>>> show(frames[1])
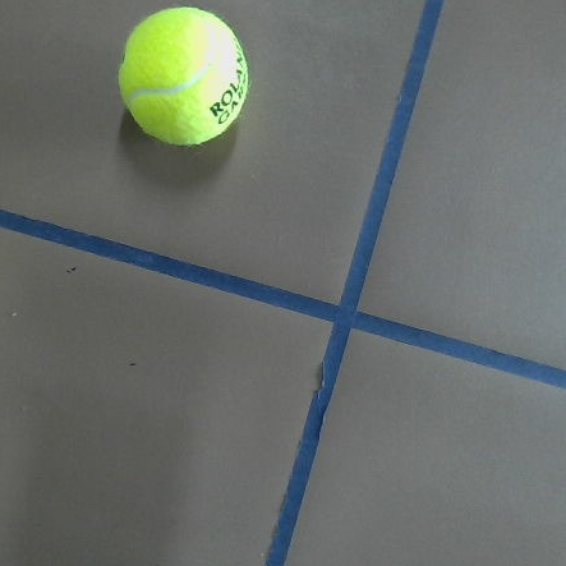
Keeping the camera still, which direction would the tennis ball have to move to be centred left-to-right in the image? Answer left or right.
right
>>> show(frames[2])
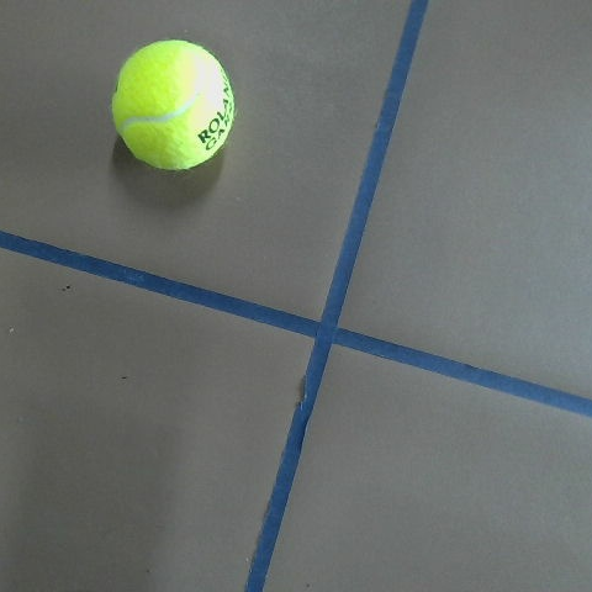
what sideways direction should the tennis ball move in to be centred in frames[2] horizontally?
right
